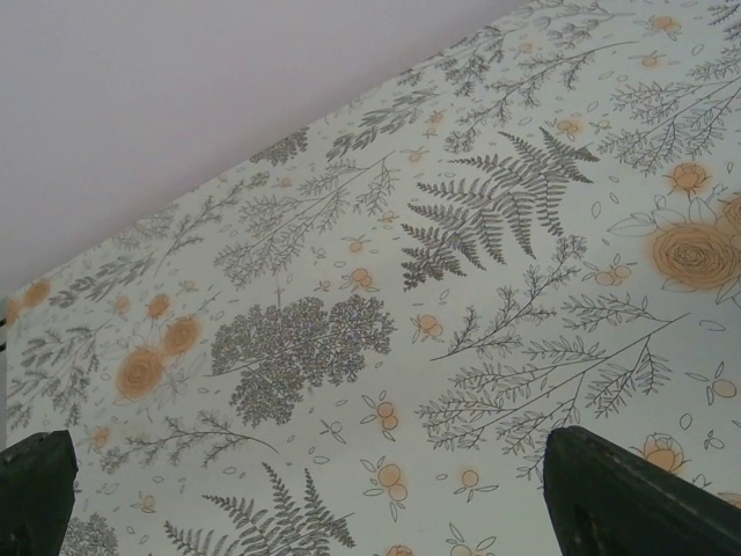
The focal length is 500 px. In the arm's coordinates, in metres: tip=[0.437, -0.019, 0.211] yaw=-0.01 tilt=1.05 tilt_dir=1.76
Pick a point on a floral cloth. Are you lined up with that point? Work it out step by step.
Floral cloth: at (477, 271)
Spot straight below the gripper: (436, 549)
Error right in the image ≈ 0.048 m
Error up in the image ≈ 0.155 m
Image right, in the arm's axes = (cos(yaw), sin(yaw)) = (cos(-0.01), sin(-0.01)) = (1.000, -0.010)
Image up, in the arm's axes = (-sin(yaw), cos(yaw)) = (0.010, 1.000)
Move = error right × image right + error up × image up = 0.048 × (1.000, -0.010) + 0.155 × (0.010, 1.000) = (0.050, 0.155) m
New position = tip + move = (0.437, -0.019) + (0.050, 0.155) = (0.487, 0.136) m
Length of the move = √(0.050² + 0.155²) = 0.163 m
Lined up (within 0.02 m)? 0.163 ≥ 0.02, so no
